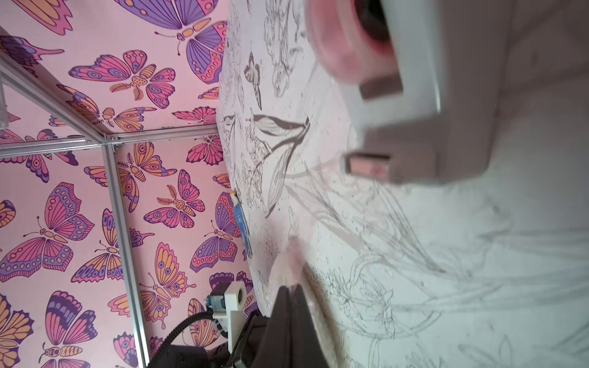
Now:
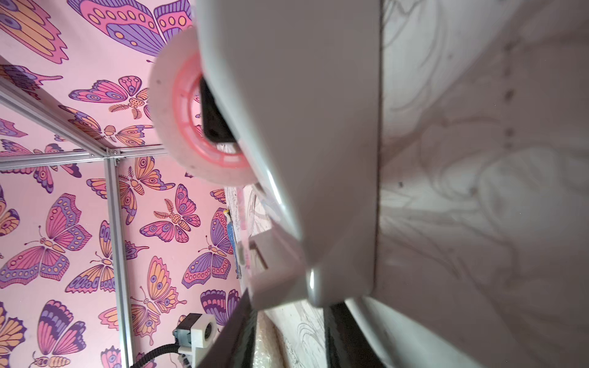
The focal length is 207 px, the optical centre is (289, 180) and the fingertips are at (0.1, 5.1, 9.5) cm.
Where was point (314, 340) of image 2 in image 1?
[381, 265]
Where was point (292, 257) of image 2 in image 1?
[419, 139]
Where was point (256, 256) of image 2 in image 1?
[363, 162]
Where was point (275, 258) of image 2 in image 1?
[398, 147]
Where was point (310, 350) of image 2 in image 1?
[371, 278]
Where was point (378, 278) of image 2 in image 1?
[494, 148]
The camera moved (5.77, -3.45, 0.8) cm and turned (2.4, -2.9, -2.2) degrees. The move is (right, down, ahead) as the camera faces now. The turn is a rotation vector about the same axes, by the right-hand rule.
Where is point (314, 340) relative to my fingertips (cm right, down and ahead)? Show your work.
Same point in image 1: (381, 265)
Lens distortion: small
With the camera's turn undone = (381, 265) rotated by (-2.4, 2.9, 2.2) degrees = (392, 281)
Shift in x = 392 − 314 = 78 px
Pixels from centre = 392 − 289 = 103 px
Depth = (focal length × move right − pixels from centre × move ahead) / shift = (207 × 5.77 − 103 × 0.8) / 78 = (1194.39 − 82.4) / 78 = 1111.99 / 78 = 14.3 cm
Right of the camera ≈ 1.7 cm
Down from the camera ≈ 10.4 cm
From the fingertips = (right, down, depth) − fingertips = (1.7, 10.4, 14.3) − (0.1, 5.1, 9.5) = (1.6, 5.3, 4.8) cm
If I closed now, would that point be between the fingertips? no
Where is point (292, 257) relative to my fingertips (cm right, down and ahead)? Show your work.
Same point in image 1: (419, 139)
Lens distortion: small
With the camera's turn undone = (419, 139) rotated by (-2.4, 2.9, 2.2) degrees = (434, 152)
Shift in x = 434 − 292 = 142 px
Pixels from centre = 434 − 289 = 145 px
Depth = (focal length × move right − pixels from centre × move ahead) / shift = (207 × 5.77 − 145 × 0.8) / 142 = (1194.39 − 116) / 142 = 1078.39 / 142 = 7.6 cm
Right of the camera ≈ 0.1 cm
Down from the camera ≈ 2.6 cm
From the fingertips = (right, down, depth) − fingertips = (0.1, 2.6, 7.6) − (0.1, 5.1, 9.5) = (0.0, -2.5, -1.9) cm
If I closed now, would that point be between the fingertips? no
